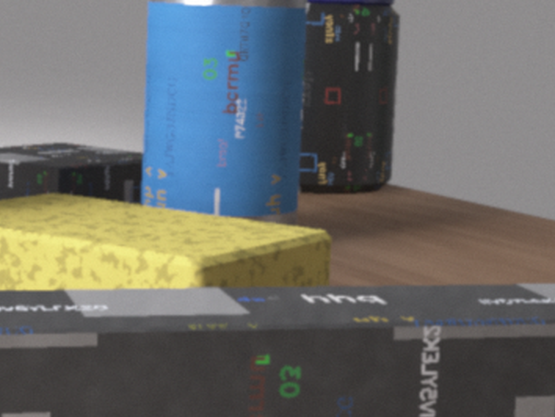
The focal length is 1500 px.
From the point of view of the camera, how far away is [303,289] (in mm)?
339

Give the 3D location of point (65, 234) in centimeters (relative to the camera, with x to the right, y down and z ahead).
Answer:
(-6.1, 0.7, 42.9)

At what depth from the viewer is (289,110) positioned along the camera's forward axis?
62.6cm

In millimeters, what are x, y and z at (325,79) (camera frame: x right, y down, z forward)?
(26, -69, 801)

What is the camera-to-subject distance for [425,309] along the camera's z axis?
323mm

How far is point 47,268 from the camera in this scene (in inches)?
16.74

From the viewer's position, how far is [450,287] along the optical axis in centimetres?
34.9

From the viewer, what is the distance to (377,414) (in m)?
0.31

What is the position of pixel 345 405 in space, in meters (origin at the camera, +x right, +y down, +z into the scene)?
(0.014, 0.040, 0.307)

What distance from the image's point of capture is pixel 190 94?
0.61 metres

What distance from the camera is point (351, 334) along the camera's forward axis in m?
0.30

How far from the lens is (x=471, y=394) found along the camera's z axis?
315mm
